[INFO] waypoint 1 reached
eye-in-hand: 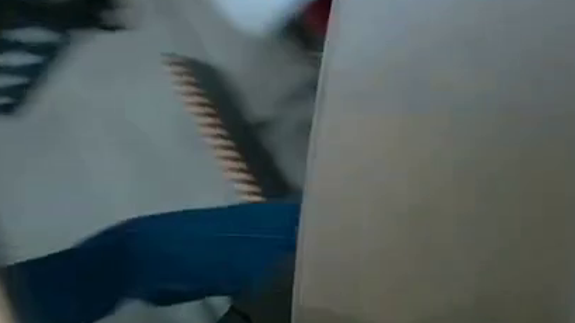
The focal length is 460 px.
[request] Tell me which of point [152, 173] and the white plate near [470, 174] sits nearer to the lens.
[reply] white plate near [470, 174]
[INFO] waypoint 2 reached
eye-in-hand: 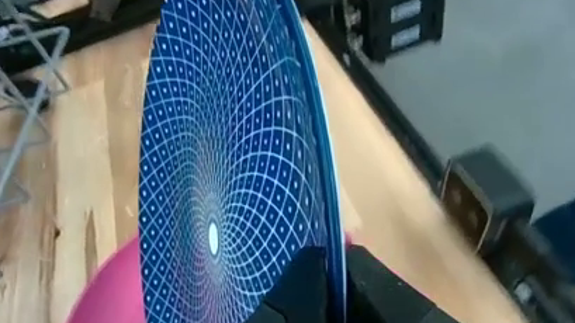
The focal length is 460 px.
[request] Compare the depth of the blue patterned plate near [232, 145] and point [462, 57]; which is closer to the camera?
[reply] blue patterned plate near [232, 145]
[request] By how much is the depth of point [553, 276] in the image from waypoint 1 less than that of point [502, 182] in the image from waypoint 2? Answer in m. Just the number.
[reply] 0.19
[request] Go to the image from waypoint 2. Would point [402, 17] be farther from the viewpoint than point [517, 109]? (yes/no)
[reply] no
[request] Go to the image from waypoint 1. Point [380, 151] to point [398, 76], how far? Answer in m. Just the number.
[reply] 0.01
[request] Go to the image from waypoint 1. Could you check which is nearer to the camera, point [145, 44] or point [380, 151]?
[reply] point [380, 151]
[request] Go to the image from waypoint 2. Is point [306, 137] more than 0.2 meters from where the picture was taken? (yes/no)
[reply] no
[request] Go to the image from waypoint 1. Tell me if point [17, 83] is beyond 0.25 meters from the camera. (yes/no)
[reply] yes
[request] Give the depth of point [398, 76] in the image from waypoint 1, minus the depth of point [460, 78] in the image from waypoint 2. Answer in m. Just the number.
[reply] -1.17
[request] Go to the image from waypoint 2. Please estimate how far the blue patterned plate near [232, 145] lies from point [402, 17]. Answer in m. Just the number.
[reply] 0.55
